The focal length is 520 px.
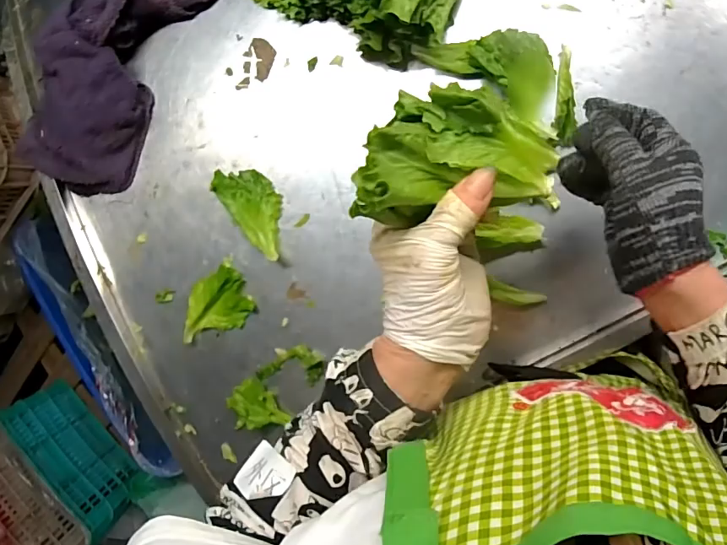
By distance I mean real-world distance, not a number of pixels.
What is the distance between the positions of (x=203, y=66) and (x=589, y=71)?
36.3cm

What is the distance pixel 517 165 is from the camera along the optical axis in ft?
0.933

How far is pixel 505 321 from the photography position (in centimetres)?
44.5

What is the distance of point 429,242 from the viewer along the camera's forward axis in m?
0.276

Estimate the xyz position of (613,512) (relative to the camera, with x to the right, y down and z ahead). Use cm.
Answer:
(8.8, 8.5, 15.5)

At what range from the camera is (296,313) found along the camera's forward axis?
47.7 centimetres

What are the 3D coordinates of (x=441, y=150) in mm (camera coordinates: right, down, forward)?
(40, -66, 272)

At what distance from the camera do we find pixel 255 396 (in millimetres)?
483

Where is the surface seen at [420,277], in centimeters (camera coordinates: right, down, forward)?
(3.1, 0.3, 27.9)

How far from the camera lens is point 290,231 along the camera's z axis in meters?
0.474

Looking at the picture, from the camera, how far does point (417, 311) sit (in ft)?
0.928

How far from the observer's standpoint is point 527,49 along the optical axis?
40.0cm

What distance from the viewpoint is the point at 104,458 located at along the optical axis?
1.271 meters

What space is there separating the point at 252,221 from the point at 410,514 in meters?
0.328

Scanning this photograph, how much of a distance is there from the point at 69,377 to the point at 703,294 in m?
1.552
